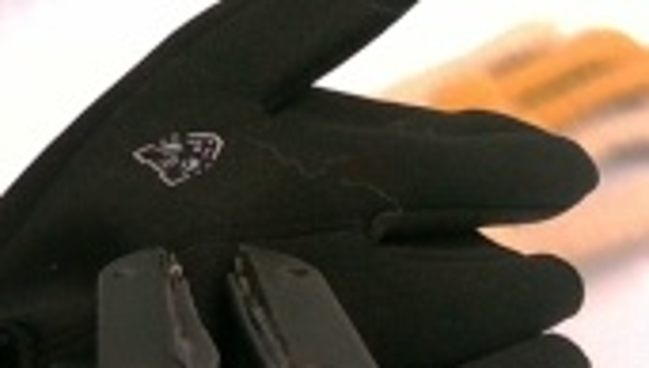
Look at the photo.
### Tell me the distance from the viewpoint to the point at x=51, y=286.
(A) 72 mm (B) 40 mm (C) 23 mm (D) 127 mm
(D) 127 mm

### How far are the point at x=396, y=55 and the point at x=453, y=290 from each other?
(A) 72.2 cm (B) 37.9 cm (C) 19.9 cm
(C) 19.9 cm

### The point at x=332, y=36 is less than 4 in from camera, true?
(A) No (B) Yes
(A) No

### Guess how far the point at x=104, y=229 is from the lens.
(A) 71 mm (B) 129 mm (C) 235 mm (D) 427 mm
(B) 129 mm

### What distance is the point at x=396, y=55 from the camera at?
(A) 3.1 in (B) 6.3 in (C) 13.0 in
(C) 13.0 in

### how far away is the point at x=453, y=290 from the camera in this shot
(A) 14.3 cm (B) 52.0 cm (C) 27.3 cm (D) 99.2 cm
(A) 14.3 cm

